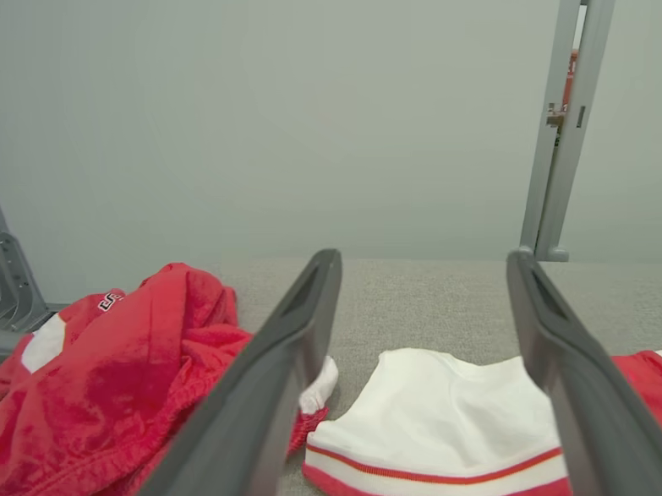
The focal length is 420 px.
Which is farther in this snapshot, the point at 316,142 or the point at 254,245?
the point at 254,245

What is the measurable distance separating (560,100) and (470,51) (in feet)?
0.551

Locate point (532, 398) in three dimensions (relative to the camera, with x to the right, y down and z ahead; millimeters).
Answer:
(111, 84, 214)

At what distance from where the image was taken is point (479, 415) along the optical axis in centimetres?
22.1

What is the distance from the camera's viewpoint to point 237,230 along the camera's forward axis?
2.636 feet

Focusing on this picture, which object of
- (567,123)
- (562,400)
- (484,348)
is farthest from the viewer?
(567,123)

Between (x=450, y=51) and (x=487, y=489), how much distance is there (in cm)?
59.5

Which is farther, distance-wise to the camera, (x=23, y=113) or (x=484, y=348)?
(x=23, y=113)

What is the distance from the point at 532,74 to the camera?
1.952ft

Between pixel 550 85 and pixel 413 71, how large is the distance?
0.222 m

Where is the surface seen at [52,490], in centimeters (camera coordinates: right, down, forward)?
(-12.8, 11.2, 21.1)

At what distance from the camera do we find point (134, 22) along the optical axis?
26.21 inches

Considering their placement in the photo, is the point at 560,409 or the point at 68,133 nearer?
the point at 560,409

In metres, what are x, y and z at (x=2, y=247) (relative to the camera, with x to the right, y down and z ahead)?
(-0.625, -0.002, 0.898)

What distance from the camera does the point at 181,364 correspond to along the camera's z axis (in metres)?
0.271

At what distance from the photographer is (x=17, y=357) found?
0.363 meters

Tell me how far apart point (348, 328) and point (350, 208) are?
42.2 centimetres

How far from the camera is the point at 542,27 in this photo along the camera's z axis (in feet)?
1.852

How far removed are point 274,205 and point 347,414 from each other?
0.561 meters

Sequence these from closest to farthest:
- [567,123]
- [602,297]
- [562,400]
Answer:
1. [562,400]
2. [602,297]
3. [567,123]

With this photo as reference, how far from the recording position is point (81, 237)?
0.862 meters

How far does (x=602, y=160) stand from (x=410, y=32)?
1.265 ft

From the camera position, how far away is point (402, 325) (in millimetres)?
345
